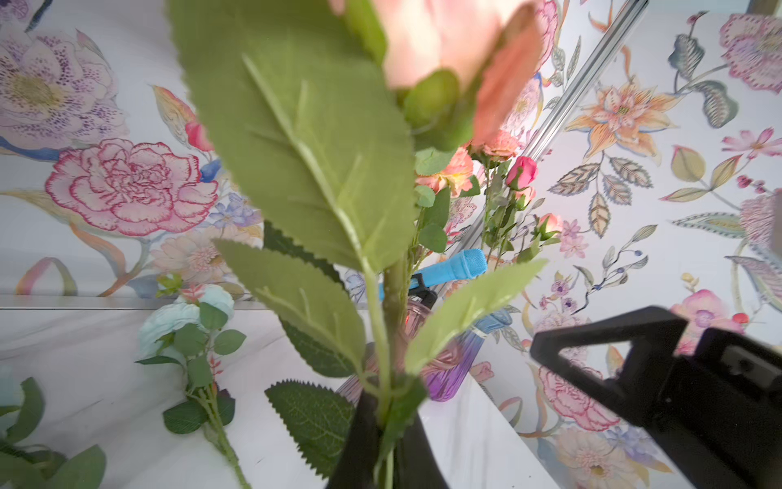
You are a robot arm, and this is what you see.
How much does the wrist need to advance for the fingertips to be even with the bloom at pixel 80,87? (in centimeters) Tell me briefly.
Around 25.1 centimetres to go.

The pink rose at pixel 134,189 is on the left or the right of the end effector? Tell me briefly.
Should be left.

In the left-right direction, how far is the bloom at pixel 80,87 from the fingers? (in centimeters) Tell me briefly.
About 31.2 centimetres left, I think.

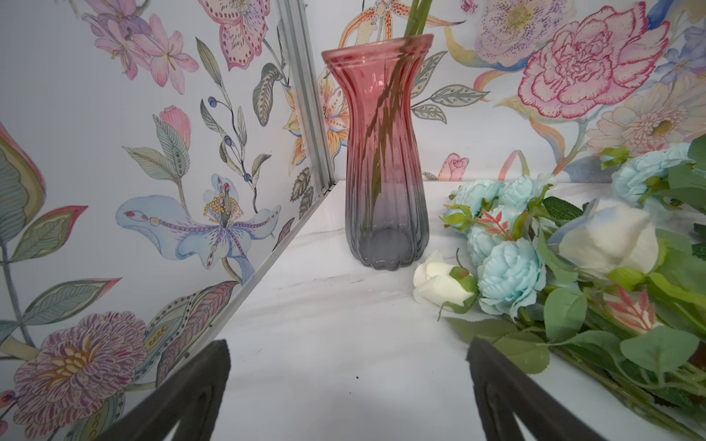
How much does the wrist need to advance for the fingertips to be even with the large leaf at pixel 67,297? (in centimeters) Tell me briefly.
Around 9.4 centimetres to go.

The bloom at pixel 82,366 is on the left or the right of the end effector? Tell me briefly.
Should be left.

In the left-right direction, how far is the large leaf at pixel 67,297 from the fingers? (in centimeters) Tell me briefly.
About 23.8 centimetres left, I think.

